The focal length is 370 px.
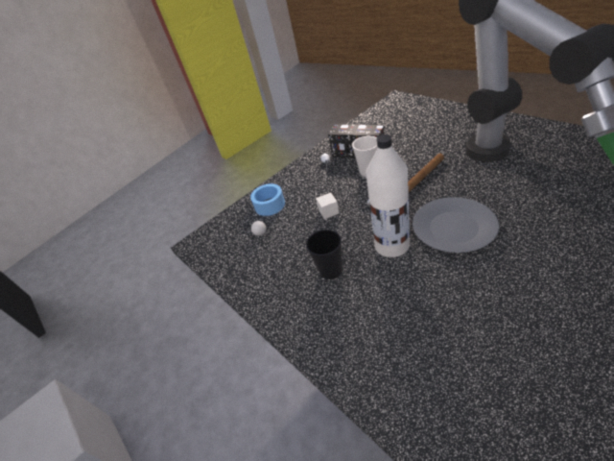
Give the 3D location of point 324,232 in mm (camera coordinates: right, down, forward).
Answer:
(43, 6, 901)

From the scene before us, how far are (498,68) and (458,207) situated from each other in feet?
1.225

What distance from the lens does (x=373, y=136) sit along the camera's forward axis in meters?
1.152

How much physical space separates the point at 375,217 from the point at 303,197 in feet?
1.209

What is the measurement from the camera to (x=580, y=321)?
71.5cm

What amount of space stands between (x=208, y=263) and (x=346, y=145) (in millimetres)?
597

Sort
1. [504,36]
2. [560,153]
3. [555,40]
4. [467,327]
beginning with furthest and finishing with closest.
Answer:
[560,153], [504,36], [555,40], [467,327]

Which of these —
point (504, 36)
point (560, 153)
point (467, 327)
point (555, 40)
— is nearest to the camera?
point (467, 327)

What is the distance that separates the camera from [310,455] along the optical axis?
4.932 feet

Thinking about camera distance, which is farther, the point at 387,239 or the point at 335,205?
the point at 335,205

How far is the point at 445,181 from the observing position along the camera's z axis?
1094mm

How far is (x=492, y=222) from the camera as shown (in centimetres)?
92.2

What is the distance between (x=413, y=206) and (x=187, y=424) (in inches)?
56.48

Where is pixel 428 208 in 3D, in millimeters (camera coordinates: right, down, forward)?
(329, -58, 1005)

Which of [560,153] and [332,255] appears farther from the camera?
[560,153]

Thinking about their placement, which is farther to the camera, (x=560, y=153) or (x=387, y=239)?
(x=560, y=153)

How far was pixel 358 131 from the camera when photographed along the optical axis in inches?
48.18

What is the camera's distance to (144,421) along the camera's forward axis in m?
1.754

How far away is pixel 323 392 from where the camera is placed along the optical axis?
28.69 inches

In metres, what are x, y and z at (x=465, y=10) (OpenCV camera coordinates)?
(0.397, -0.551, 0.928)

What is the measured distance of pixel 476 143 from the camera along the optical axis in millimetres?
1133

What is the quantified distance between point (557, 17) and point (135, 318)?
7.696 feet

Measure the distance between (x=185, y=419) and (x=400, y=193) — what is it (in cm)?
153.1
